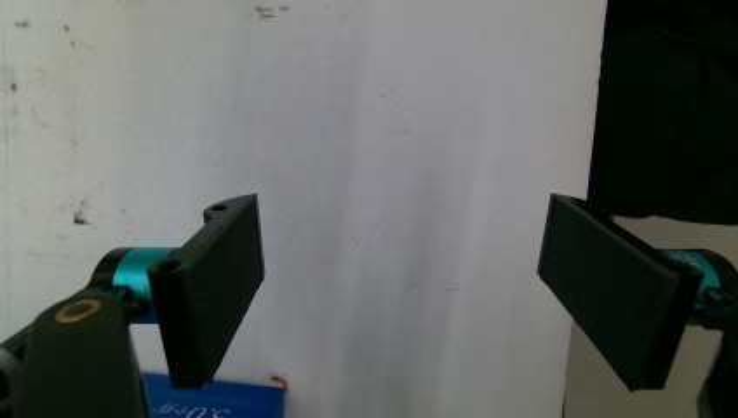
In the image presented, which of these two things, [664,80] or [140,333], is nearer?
[140,333]

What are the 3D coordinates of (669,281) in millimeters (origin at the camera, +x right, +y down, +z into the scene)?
(52, 12, 65)

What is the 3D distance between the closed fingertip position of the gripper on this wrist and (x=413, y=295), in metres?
0.09

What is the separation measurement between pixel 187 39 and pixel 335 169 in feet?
0.33

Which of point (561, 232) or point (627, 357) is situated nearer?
point (627, 357)

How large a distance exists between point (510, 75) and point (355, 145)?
0.08 metres

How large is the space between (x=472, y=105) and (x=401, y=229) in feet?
0.23

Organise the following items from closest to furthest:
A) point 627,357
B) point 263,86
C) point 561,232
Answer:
point 627,357
point 561,232
point 263,86

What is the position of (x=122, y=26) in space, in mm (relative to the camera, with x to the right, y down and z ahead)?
(-125, -92, 190)

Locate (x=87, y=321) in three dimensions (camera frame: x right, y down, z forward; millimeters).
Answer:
(-47, 19, 62)

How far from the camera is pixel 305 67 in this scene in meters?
0.19

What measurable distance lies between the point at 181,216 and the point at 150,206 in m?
0.02

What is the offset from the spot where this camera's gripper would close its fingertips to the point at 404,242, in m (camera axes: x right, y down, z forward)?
(0.008, 0.009, 0.076)

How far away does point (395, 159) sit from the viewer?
18.7 centimetres

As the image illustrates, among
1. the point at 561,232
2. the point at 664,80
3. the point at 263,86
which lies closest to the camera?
the point at 561,232

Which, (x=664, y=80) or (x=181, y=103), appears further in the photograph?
(x=664, y=80)

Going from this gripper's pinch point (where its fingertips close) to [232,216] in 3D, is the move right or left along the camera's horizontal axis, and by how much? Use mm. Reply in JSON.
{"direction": "left", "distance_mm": 42}

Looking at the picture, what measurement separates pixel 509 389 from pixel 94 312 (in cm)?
18.8

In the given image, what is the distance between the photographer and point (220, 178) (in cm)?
19.2

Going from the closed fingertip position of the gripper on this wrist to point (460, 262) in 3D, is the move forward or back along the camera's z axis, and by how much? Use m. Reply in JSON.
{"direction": "forward", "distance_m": 0.075}

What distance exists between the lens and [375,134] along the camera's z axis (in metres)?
0.19

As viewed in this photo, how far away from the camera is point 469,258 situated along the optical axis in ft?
0.62

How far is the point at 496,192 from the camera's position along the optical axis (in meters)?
0.18

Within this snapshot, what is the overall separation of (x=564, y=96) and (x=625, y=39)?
17.4cm

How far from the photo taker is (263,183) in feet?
0.63

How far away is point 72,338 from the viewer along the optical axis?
0.191ft

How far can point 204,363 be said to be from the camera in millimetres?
71
